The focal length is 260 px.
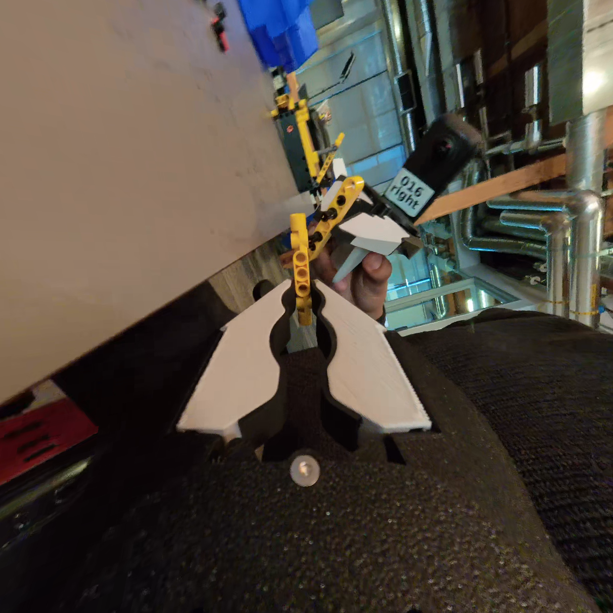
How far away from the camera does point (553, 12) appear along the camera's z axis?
71.82 inches

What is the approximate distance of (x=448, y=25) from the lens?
11.165 ft

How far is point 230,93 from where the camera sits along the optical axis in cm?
18.2

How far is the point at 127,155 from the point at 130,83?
28 mm

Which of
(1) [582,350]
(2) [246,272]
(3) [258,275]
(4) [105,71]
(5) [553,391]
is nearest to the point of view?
(4) [105,71]

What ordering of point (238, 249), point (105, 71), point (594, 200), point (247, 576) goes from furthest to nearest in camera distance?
point (594, 200) → point (238, 249) → point (105, 71) → point (247, 576)

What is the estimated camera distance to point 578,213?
6.306 ft

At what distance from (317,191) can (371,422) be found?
487 mm

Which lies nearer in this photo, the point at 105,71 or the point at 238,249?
the point at 105,71

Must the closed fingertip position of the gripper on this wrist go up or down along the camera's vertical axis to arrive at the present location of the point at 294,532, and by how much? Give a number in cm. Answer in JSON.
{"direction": "down", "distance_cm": 5.3}

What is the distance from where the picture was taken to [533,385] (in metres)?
0.182

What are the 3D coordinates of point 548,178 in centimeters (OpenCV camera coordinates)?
(227.5, -120.1, 241.6)

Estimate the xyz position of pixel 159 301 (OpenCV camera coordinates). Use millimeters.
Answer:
(-36, -1, 63)

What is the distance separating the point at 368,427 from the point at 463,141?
246 millimetres

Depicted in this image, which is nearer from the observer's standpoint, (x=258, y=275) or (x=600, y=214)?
(x=258, y=275)

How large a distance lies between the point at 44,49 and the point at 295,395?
189mm

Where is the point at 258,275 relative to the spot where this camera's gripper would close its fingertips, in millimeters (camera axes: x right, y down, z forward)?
(-102, -50, 389)

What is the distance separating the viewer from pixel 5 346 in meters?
0.035

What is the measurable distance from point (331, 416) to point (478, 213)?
4.537m

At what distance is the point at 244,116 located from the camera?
0.197m

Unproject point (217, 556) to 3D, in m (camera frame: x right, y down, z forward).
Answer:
(-0.014, 0.040, 0.041)

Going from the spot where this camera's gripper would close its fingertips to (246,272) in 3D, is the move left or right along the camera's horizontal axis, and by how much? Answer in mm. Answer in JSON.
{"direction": "left", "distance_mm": 113}

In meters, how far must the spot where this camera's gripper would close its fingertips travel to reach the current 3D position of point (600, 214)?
2.800

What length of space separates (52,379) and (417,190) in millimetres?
281

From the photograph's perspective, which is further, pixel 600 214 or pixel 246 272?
pixel 600 214

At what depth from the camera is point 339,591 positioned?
0.125 feet

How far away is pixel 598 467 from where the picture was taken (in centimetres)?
13.0
